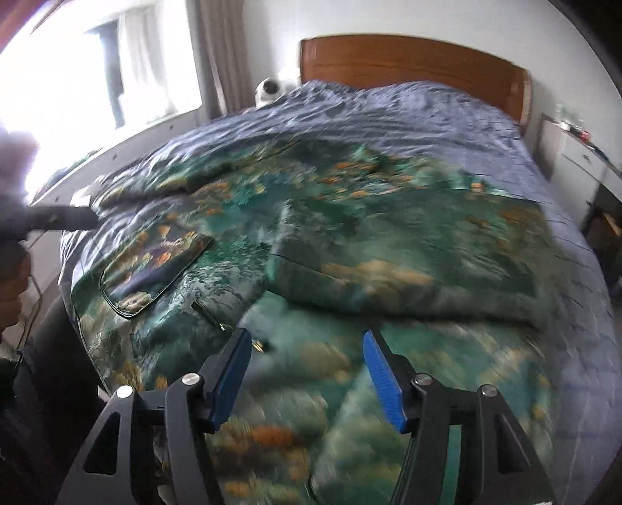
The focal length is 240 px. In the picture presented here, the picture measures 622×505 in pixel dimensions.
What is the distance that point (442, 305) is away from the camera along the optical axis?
0.526 ft

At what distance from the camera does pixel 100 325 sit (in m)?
0.19

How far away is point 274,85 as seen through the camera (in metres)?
1.80

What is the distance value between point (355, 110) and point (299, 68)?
1.15m

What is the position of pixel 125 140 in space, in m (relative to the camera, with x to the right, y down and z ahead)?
(-1.338, -0.963, 1.236)

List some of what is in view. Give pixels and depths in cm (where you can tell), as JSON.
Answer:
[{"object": "jacket", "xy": [350, 241]}, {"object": "bed", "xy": [428, 113], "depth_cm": 97.8}]

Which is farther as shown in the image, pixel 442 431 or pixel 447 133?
pixel 447 133

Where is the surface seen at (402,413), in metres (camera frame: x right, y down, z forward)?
(0.032, 0.047, 0.062)

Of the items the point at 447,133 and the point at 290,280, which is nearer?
the point at 290,280

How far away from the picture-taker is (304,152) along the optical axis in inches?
18.48

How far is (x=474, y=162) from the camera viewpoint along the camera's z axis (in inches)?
20.03

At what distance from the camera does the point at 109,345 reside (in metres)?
0.17

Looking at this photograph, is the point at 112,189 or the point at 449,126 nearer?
the point at 112,189

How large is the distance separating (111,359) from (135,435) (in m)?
0.18

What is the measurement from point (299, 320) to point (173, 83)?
2.80m

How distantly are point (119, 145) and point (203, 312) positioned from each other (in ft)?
6.22

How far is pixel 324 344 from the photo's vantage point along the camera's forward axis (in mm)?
166

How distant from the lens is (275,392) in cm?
14.4
